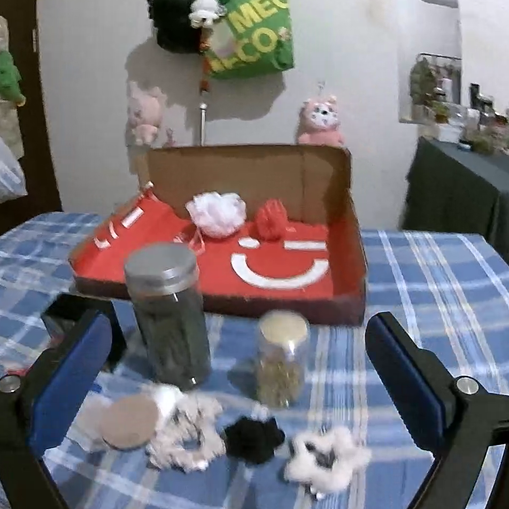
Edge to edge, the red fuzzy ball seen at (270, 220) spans 5.1 centimetres.
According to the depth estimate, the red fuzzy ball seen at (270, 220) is 50.0 centimetres from the camera.
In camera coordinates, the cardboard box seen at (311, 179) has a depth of 53.5 centimetres.
